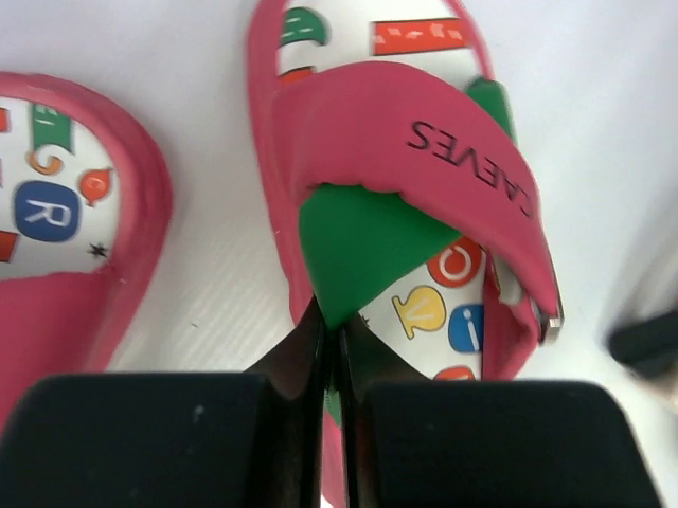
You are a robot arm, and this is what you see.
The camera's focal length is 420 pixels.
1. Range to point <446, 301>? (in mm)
roughly 177 millimeters
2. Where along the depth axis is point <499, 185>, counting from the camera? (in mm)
roughly 123 millimeters
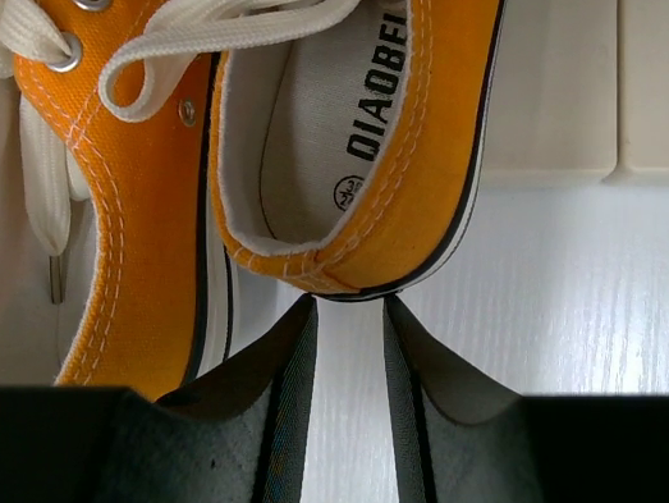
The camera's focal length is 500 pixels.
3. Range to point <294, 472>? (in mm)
roughly 103 millimeters
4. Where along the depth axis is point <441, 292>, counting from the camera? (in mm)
roughly 192 millimeters
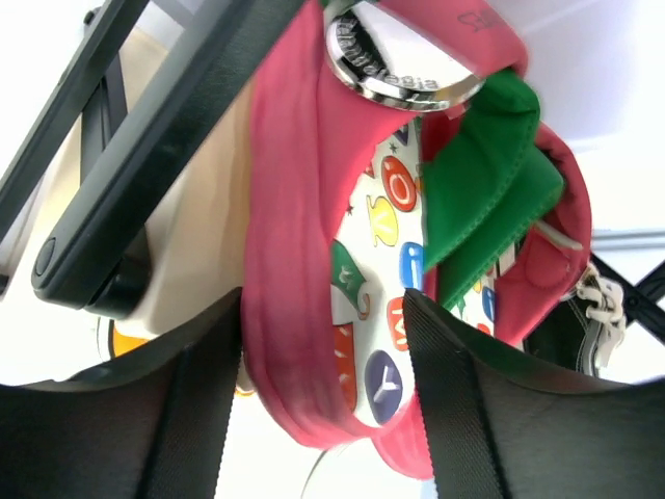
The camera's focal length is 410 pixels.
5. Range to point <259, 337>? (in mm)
roughly 133 millimeters
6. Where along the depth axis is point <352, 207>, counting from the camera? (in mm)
roughly 148 millimeters
